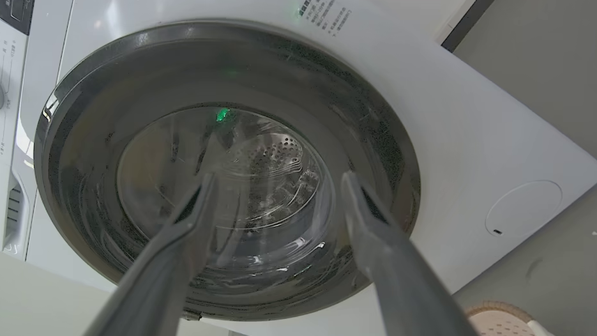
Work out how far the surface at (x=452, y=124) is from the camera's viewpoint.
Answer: 40.8 centimeters
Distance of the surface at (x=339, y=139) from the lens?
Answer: 35.9 centimeters
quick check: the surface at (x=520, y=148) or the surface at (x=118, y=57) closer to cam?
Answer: the surface at (x=118, y=57)
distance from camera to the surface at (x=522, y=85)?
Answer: 68.8 centimeters
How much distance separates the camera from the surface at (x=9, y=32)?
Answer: 33.3 centimeters
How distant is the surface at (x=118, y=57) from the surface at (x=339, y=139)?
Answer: 24.7 centimeters
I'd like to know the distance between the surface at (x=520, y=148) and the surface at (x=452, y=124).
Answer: 11.4 centimeters
